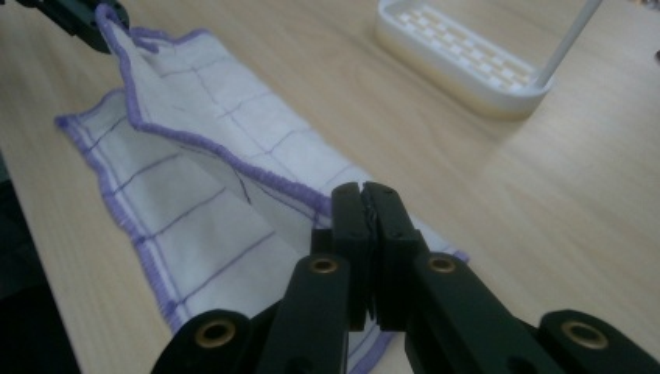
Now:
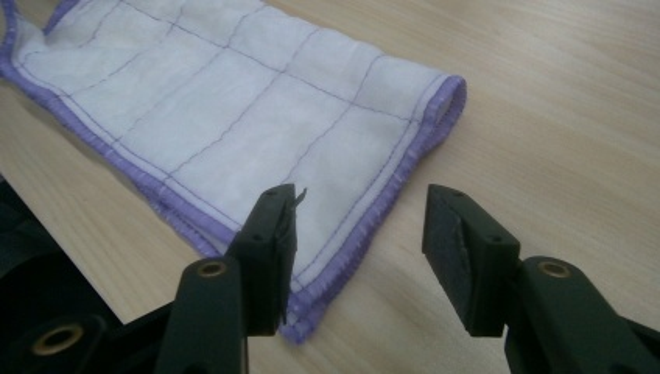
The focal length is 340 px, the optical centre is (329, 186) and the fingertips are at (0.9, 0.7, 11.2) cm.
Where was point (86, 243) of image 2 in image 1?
[87, 325]
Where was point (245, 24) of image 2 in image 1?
[290, 138]
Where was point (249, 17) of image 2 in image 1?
[296, 135]
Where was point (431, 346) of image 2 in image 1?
out of view
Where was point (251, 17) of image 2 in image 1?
[297, 135]
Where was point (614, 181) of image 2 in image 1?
out of view
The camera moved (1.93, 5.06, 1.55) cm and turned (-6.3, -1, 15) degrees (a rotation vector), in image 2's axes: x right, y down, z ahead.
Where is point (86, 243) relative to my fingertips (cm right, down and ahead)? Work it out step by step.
Same point in image 1: (87, 325)
Lens distortion: small
With the camera's turn undone = (87, 325) rotated by (6.3, 1, -15) degrees = (143, 335)
Shift in y = 335 - 243 = 92 px
Pixels from centre = 335 - 186 = 149 px
Depth = (focal length * move down - pixels from centre * move ahead) / shift = (340 * 5.06 - 149 * 1.55) / 92 = (1720.4 - 230.95) / 92 = 1489.45 / 92 = 16.2 cm
Right of the camera = (x - centre x) * depth / focal length = (86 - 329) * 16.2 / 340 = -11.6 cm
Down from the camera = (y - centre y) * depth / focal length = (243 - 186) * 16.2 / 340 = 2.7 cm
From the fingertips = (right, down, depth) - fingertips = (-11.6, 2.7, 16.2) - (0.9, 0.7, 11.2) = (-12.5, 2.0, 5.0) cm
If I closed now, would that point be between the fingertips? no
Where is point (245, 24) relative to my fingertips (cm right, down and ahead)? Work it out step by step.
Same point in image 1: (290, 138)
Lens distortion: small
With the camera's turn undone = (290, 138) rotated by (6.3, 1, -15) degrees = (279, 111)
Shift in y = 111 - 24 = 87 px
Pixels from centre = 111 - 186 = -75 px
Depth = (focal length * move down - pixels from centre * move ahead) / shift = (340 * 5.06 - (-75) * 1.55) / 87 = (1720.4 - (-116.25)) / 87 = 1836.65 / 87 = 21.1 cm
Right of the camera ≈ -5.3 cm
Down from the camera ≈ -10.2 cm
From the fingertips = (right, down, depth) - fingertips = (-5.3, -10.2, 21.1) - (0.9, 0.7, 11.2) = (-6.2, -10.9, 9.9) cm
If I closed now, would that point be between the fingertips? no
